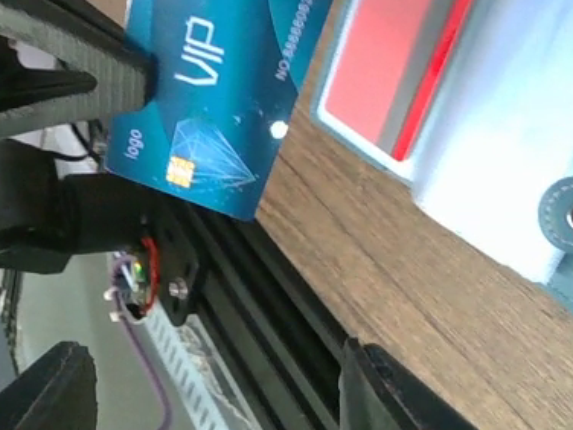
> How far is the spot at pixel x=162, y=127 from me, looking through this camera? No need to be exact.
18 centimeters.
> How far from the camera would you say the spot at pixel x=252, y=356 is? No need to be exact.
37 centimeters.
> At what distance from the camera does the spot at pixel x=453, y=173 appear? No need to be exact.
23 centimeters.
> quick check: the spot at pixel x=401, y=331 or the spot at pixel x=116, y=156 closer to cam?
The spot at pixel x=116, y=156.
